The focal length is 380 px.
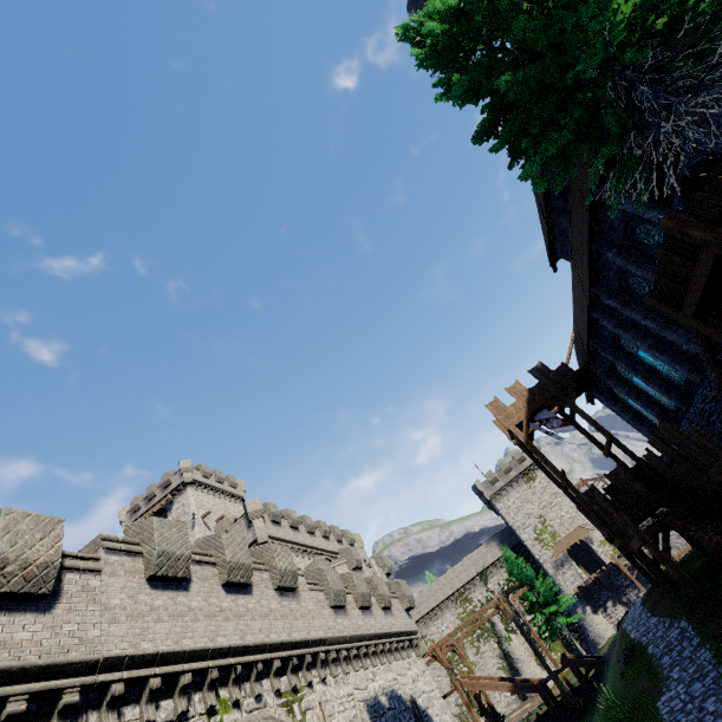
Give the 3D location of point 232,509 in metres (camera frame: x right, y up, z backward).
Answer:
(-17.21, -20.03, -50.69)

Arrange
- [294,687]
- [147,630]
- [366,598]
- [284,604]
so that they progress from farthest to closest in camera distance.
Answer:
1. [366,598]
2. [284,604]
3. [294,687]
4. [147,630]

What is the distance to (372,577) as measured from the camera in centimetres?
2343

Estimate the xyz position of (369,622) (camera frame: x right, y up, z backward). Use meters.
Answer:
(0.46, -14.09, -20.16)

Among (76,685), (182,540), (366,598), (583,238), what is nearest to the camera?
(76,685)

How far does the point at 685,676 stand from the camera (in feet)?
40.3

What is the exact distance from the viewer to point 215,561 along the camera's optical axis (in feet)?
44.6

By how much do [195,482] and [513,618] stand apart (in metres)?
37.9

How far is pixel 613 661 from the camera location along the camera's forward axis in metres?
20.0

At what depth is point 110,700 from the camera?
8.48 m

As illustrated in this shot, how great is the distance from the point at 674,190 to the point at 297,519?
121 ft

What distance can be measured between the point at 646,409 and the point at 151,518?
85.3 ft

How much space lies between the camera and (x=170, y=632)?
1047 cm

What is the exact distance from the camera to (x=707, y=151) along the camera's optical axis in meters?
10.6

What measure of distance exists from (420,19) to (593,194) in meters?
8.84

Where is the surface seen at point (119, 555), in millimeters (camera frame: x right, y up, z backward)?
(-6840, -5559, -10796)

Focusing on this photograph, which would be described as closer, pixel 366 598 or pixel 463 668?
pixel 366 598

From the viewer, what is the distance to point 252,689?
11.9m

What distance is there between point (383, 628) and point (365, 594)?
2.22 metres

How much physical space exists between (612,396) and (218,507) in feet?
149

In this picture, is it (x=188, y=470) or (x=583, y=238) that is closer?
(x=583, y=238)

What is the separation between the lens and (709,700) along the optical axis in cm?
1062

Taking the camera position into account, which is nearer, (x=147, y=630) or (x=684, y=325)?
(x=147, y=630)
